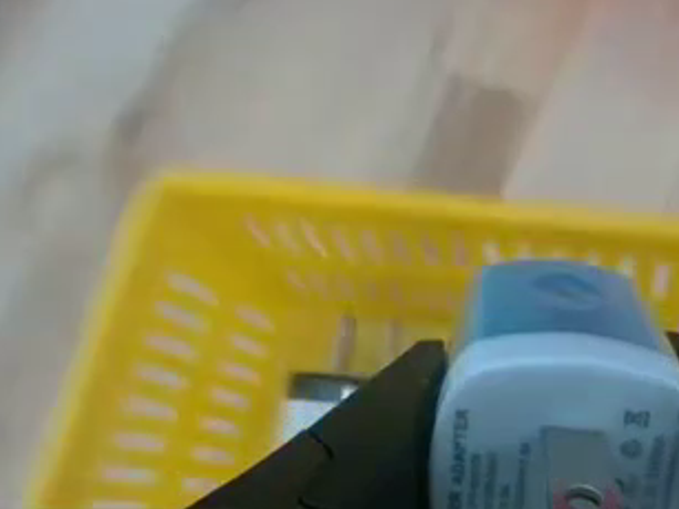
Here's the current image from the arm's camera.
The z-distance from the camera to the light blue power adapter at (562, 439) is eight centimetres.
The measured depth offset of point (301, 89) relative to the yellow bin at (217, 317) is five centimetres.
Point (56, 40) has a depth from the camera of twenty-eight centimetres.
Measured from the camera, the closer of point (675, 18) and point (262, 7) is point (675, 18).
